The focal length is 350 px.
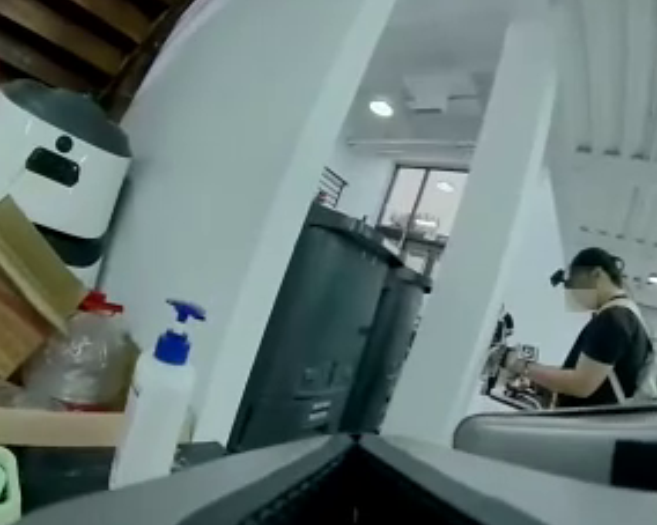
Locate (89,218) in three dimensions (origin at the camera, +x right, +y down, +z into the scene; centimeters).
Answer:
(-78.1, -14.3, 102.6)

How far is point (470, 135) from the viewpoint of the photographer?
6506 millimetres

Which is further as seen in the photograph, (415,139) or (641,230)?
(415,139)

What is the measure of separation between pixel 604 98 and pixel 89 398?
3066 mm

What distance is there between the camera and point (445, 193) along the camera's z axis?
7.050 meters

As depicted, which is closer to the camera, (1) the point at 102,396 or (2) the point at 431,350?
(1) the point at 102,396

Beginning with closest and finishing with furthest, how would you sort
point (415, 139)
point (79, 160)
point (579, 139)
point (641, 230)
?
point (79, 160), point (579, 139), point (641, 230), point (415, 139)

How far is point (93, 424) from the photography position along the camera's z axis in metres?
0.485

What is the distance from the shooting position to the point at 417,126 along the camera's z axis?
696.8 centimetres

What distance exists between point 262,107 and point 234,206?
28.0 cm

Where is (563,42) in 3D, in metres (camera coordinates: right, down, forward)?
(1.205, -1.162, 1.420)

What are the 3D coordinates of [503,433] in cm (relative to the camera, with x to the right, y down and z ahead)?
(5.3, 5.3, 9.3)

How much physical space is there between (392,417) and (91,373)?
1050 mm

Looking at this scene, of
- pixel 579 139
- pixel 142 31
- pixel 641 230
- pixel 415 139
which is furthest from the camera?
pixel 415 139

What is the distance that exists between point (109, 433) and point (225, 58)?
1198mm

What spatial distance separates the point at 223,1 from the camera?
4.845 feet

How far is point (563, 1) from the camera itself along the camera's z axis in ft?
4.379

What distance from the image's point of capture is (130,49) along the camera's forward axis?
1605mm

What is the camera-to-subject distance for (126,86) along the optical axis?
1820 mm

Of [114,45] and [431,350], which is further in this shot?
[114,45]

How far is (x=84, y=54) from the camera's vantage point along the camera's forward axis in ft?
4.946

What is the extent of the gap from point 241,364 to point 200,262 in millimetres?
263

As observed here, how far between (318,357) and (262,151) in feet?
2.048
